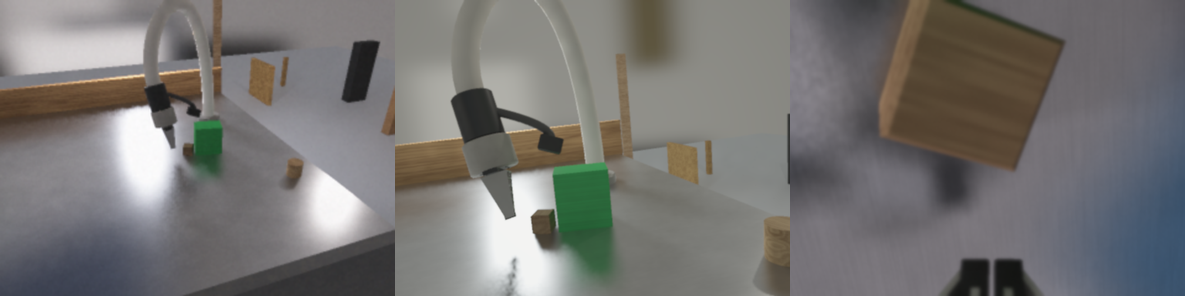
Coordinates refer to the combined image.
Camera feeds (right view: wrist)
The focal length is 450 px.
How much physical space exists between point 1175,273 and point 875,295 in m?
0.10

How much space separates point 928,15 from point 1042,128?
57 millimetres

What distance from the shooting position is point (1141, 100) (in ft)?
0.44

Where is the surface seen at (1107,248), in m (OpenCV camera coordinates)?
(0.040, 0.033, 0.151)

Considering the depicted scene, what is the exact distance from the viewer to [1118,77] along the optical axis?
5.15 inches

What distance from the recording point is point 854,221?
12.7cm

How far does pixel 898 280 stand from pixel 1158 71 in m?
0.10

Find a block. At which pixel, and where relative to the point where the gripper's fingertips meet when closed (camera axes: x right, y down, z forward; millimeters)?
(966, 82), offset (-5, -46, -19)

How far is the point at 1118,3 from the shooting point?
0.12 meters

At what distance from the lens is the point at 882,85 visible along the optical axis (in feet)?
0.38

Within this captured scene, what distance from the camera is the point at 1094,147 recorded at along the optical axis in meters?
0.14

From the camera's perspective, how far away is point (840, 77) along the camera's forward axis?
11.4cm

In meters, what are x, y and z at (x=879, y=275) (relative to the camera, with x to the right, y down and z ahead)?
(-0.032, 0.038, 0.135)

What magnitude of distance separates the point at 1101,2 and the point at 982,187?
61 millimetres

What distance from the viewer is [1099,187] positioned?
142 mm
